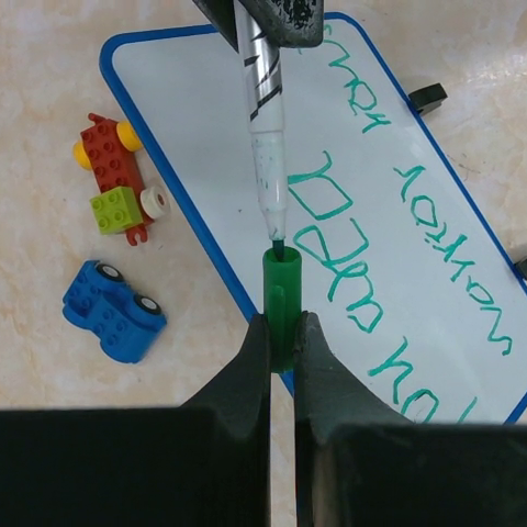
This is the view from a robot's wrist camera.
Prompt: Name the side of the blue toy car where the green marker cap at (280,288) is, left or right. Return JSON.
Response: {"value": "right"}

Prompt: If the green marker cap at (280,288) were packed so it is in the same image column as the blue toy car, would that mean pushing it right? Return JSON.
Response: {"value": "no"}

